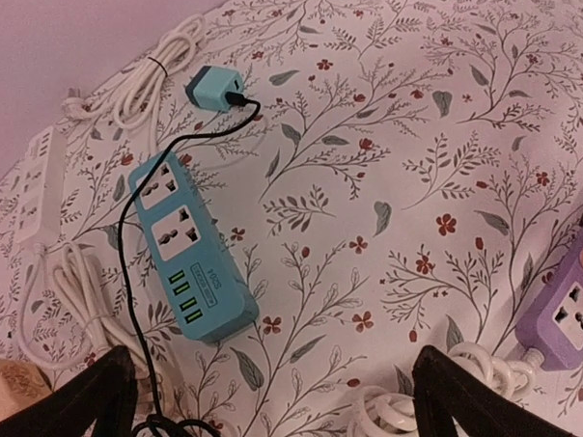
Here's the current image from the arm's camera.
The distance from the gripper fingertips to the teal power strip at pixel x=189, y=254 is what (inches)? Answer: The Euclidean distance from the gripper fingertips to the teal power strip at pixel x=189, y=254 is 5.7 in.
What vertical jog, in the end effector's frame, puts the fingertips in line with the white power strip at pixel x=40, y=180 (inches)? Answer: The up/down offset of the white power strip at pixel x=40, y=180 from the tool axis, in the tool frame, is 0.9 in down.
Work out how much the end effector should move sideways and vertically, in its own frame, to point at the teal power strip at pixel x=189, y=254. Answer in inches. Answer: To line the gripper up with the teal power strip at pixel x=189, y=254 in its own frame, it should move 2.3 in left and 1.6 in down.
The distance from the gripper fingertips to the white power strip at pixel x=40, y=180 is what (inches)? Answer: The Euclidean distance from the gripper fingertips to the white power strip at pixel x=40, y=180 is 13.8 in.
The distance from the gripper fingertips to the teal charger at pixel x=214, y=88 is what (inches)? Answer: The Euclidean distance from the gripper fingertips to the teal charger at pixel x=214, y=88 is 10.7 in.
